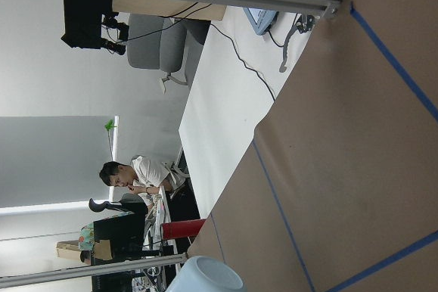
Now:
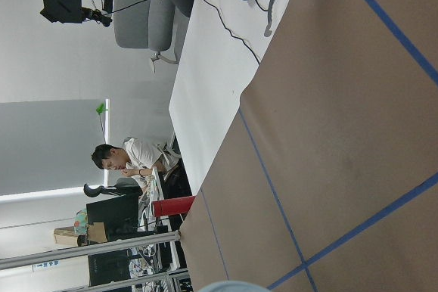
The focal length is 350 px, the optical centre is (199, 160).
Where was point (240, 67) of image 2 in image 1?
[254, 97]
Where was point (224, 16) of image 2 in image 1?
[238, 47]
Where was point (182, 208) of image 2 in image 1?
[191, 231]
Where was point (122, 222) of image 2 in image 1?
[127, 240]
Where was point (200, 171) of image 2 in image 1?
[209, 195]
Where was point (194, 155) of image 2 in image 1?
[204, 178]
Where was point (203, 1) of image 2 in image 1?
[217, 32]
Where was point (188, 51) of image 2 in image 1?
[201, 77]
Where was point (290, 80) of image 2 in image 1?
[306, 118]
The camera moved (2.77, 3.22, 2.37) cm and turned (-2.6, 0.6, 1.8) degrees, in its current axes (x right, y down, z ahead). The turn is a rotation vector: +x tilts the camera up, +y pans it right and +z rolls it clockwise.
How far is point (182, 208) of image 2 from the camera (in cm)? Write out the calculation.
Match in image 1: (191, 231)
Lens distortion: small
Corrected for the turn = (191, 231) rotated by (2.6, -0.6, -1.8) degrees = (189, 215)
Disparity in x = 189 - 182 = 7 px, too small to triangulate
Depth by eye: about 137.6 cm
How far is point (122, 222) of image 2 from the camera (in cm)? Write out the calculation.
Match in image 1: (127, 240)
Lens distortion: small
Corrected for the turn = (127, 240) rotated by (2.6, -0.6, -1.8) degrees = (126, 226)
Disparity in x = 126 - 122 = 4 px, too small to triangulate
Depth by eye: about 225.7 cm
